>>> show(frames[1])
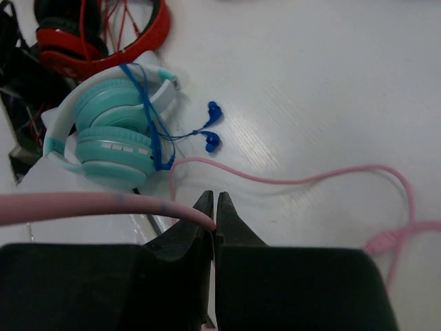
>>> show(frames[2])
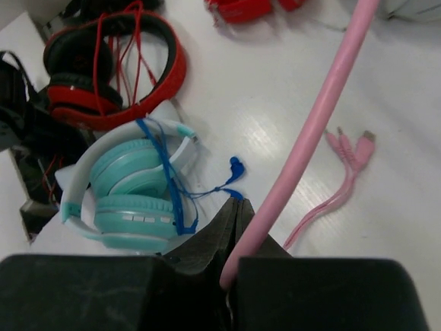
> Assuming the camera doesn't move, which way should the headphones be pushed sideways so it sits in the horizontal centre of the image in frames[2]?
Right.
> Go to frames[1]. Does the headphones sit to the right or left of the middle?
Left.
